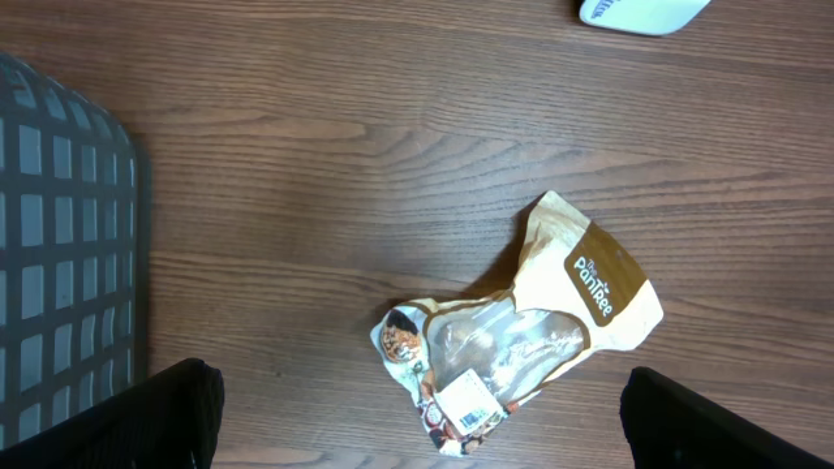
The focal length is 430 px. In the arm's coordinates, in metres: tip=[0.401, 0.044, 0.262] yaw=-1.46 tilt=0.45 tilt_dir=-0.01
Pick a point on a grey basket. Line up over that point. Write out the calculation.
Grey basket: at (73, 163)
Spot straight below the gripper: (400, 271)
Error right in the image ≈ -0.187 m
Error up in the image ≈ 0.072 m
Image right, in the arm's axes = (cos(yaw), sin(yaw)) = (cos(-1.46), sin(-1.46)) = (0.111, -0.994)
Image up, in the arm's axes = (-sin(yaw), cos(yaw)) = (0.994, 0.111)
Move = error right · image right + error up · image up = -0.187 · (0.111, -0.994) + 0.072 · (0.994, 0.111) = (0.051, 0.194) m
Goal = tip + move = (0.401, 0.044) + (0.051, 0.194) = (0.452, 0.238) m
Length of the move = √(0.051² + 0.194²) = 0.201 m
Lined up before moving (within 0.02 m)? 0.201 ≥ 0.02, so no
